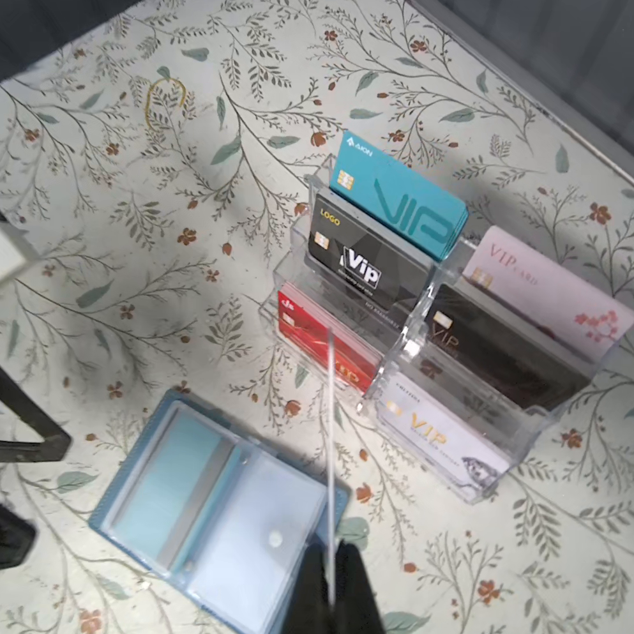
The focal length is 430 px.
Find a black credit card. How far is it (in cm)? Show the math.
Location: (375, 262)
Opposite edges: (311, 223), (419, 296)
Size in pixels = √((419 − 311)² + (296 − 223)²) = 130 px
Real size ≈ 8.5 cm
Distance from the camera = focal length × real size / size in pixels = 430 × 8.5 / 130 = 28.1 cm
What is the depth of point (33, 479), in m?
0.32
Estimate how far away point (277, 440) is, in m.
0.32
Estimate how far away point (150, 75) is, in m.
0.45
